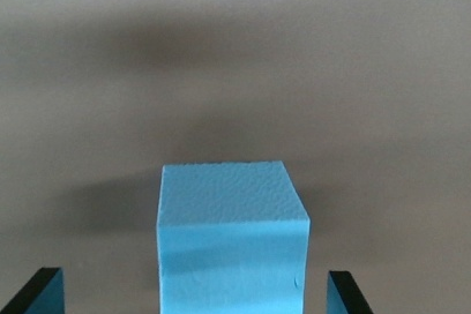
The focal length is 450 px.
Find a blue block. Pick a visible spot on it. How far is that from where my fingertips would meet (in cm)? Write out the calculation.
Where the fingertips would meet: pixel (197, 279), depth ≈ 16.4 cm
Blue block: pixel (233, 219), depth ≈ 17.9 cm
Forward = object depth − fingertip depth = 17.9 − 16.4 = 1.5 cm
Right of the fingertips ≈ 1.4 cm
Down from the fingertips ≈ -1.8 cm
Straight-line distance = √(forward² + right² + down²) = √(1.5² + 1.4² + (-1.8)²) = 2.7 cm
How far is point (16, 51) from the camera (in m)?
0.202
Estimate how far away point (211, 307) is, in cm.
18.5
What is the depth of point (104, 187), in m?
0.224
